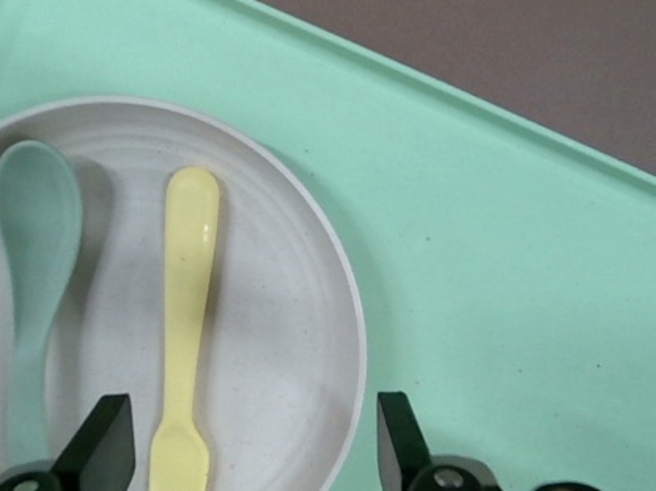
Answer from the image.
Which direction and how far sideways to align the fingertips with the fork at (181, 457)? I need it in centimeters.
4 centimeters left

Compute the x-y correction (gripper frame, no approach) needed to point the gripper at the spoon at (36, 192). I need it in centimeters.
9 centimeters left / 5 centimeters up

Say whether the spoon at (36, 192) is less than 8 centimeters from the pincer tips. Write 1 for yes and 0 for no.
0

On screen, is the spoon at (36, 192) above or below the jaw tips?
Above

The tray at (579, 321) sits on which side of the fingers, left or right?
Right

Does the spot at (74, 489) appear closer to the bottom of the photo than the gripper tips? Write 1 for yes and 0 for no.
1

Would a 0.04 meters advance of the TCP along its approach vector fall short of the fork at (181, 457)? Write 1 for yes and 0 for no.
1

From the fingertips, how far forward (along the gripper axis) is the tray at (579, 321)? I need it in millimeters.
About 84 millimeters

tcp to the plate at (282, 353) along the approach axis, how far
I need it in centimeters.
About 9 centimeters

